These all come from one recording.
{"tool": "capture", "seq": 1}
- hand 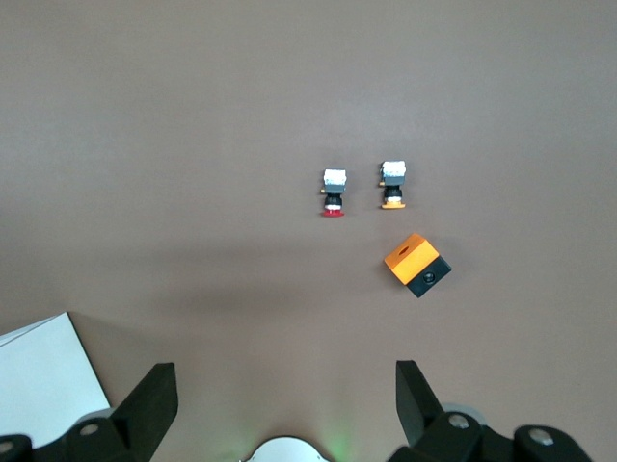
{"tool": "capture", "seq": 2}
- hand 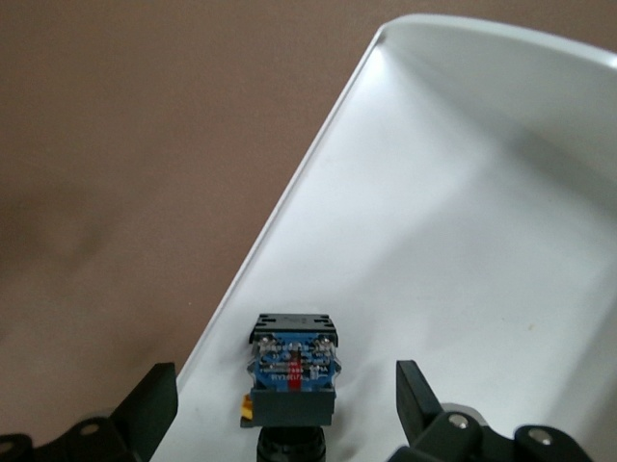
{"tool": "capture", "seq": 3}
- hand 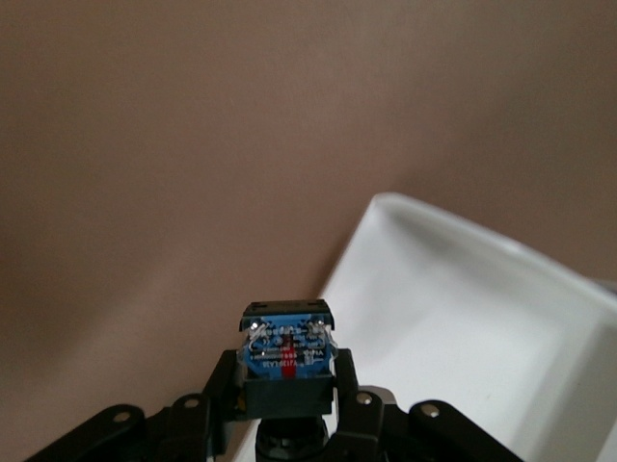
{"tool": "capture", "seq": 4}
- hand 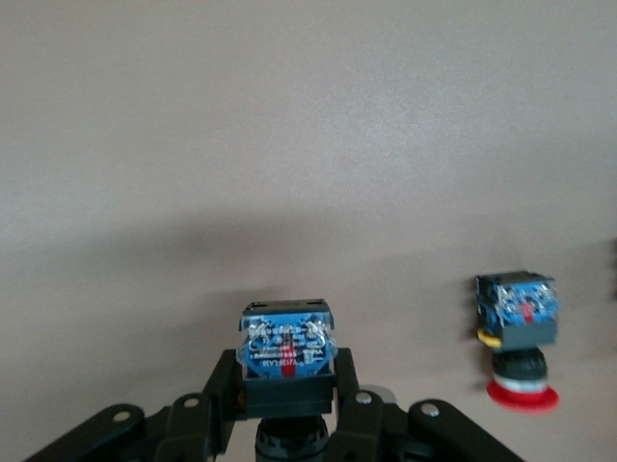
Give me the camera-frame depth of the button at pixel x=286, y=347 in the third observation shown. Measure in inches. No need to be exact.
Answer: 6 in
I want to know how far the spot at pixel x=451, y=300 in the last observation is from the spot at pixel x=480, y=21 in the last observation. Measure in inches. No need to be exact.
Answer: 7 in
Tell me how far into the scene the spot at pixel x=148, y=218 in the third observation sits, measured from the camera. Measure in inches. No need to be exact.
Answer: 12 in
